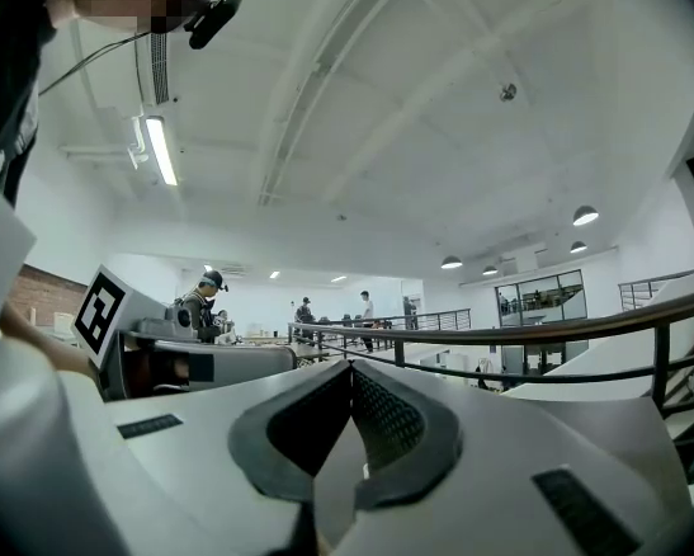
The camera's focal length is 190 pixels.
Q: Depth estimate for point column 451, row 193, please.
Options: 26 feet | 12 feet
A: 12 feet
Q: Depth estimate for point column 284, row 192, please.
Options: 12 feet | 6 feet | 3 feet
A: 12 feet
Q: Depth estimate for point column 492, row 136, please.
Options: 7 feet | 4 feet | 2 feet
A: 7 feet
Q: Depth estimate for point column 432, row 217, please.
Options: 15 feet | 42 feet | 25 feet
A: 15 feet
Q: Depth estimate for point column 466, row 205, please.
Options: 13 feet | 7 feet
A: 13 feet
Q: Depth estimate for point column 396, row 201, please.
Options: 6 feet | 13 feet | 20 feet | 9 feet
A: 13 feet
